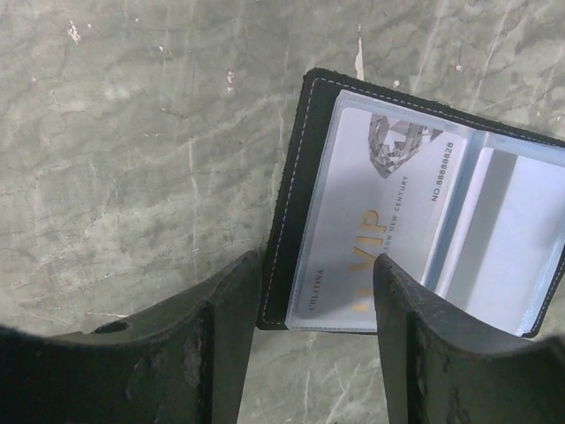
Tell me: which way should the gripper move sideways to avoid the white VIP credit card, left or right? left
As pictured, is the card holder located at (419, 183) to the right or the left of the gripper fingers? right
